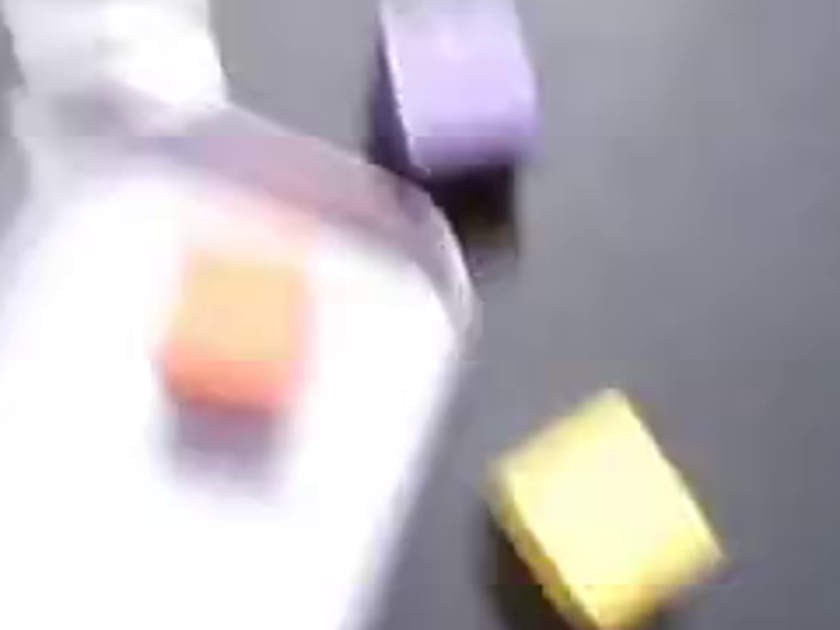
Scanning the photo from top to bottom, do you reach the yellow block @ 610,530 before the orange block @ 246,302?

no

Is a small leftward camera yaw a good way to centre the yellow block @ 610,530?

no

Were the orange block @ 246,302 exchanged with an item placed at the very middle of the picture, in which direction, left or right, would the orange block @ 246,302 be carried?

right

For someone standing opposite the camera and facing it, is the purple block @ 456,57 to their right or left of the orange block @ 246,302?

left

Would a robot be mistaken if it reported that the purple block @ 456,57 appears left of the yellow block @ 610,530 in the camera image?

no

